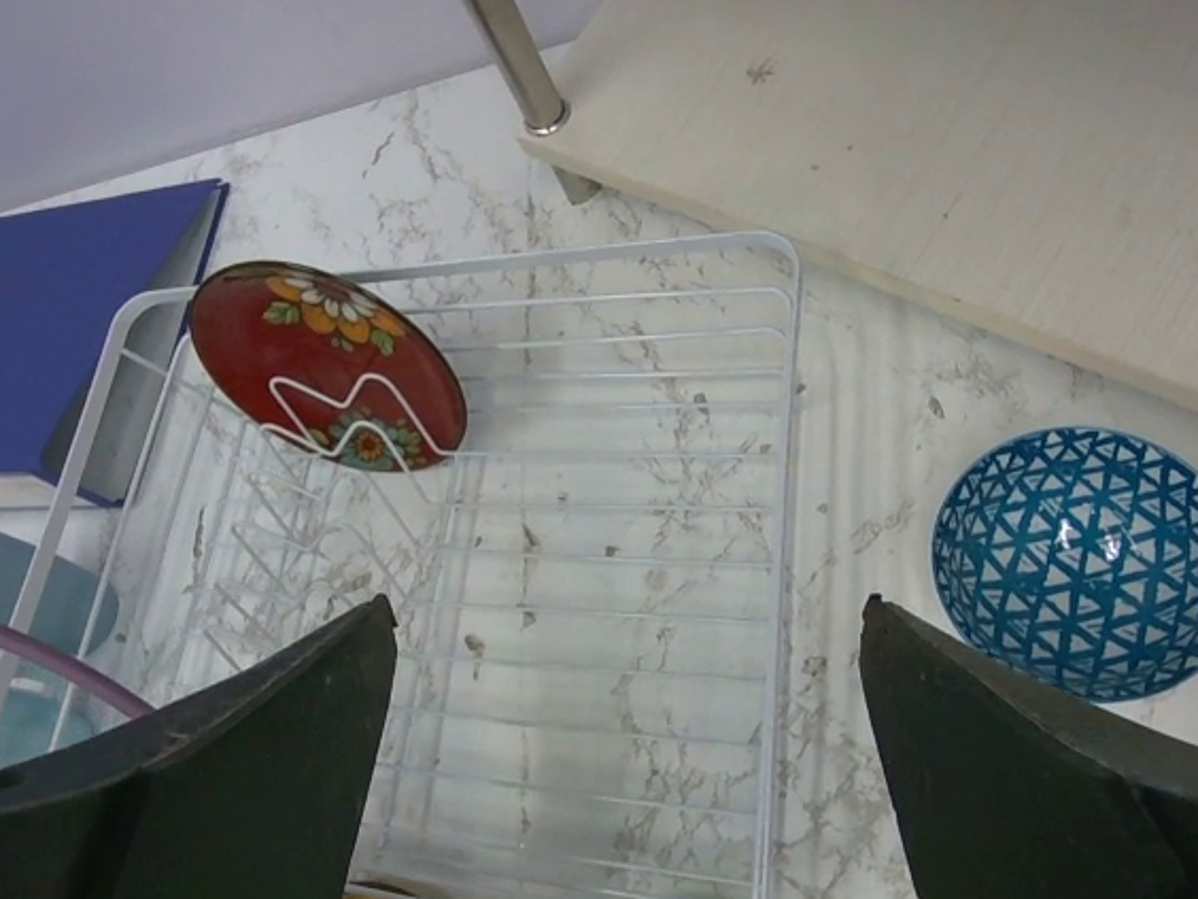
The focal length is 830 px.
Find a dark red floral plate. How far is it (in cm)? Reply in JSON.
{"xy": [268, 319], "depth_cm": 44.9}
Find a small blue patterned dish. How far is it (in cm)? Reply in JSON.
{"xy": [1090, 564], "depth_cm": 37.9}
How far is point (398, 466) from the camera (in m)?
0.523
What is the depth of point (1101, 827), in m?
0.073
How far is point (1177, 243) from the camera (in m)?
0.364
